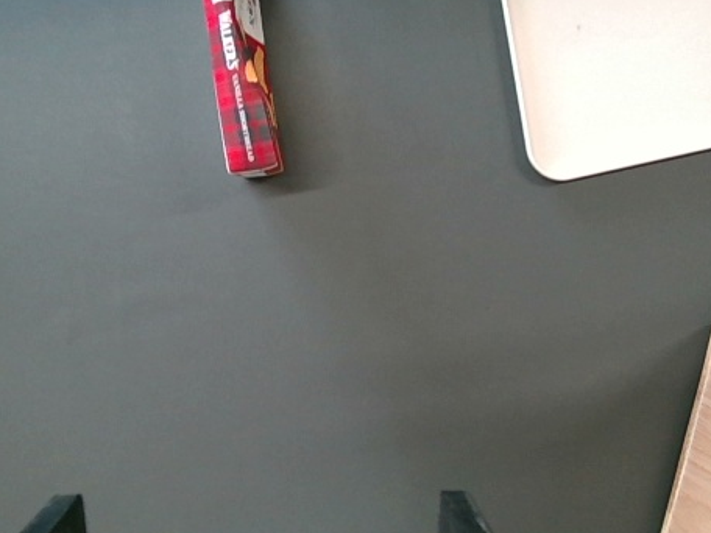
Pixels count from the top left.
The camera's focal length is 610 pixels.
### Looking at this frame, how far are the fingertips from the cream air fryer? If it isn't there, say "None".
None

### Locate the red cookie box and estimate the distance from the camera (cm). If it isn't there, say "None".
[240, 55], 47.0 cm

